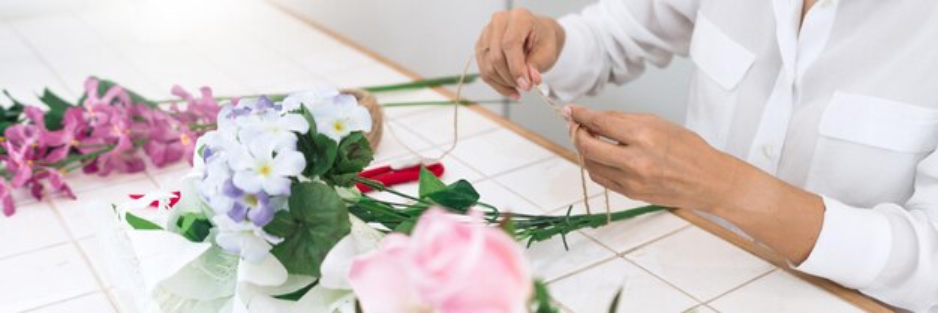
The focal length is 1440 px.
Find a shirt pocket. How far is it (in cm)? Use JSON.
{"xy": [715, 81], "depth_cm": 134.5}
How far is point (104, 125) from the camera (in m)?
1.28
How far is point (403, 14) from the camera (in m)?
1.90
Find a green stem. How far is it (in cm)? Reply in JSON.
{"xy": [367, 89], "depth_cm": 149.5}
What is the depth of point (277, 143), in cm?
94.1
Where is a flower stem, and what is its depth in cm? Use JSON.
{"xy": [447, 102], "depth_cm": 145.3}
